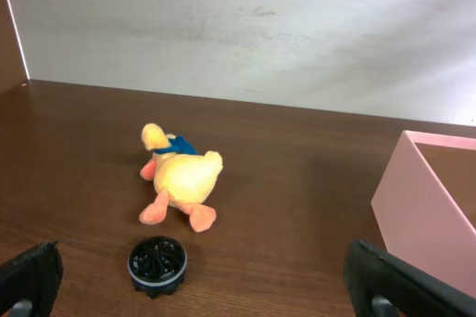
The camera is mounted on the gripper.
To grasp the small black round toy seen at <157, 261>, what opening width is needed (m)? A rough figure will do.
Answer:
approximately 0.05 m
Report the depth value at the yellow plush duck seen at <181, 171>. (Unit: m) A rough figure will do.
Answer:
approximately 0.32 m
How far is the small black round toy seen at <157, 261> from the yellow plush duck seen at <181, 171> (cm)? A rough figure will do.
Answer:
approximately 10 cm
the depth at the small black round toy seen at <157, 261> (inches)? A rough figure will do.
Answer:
approximately 10 in
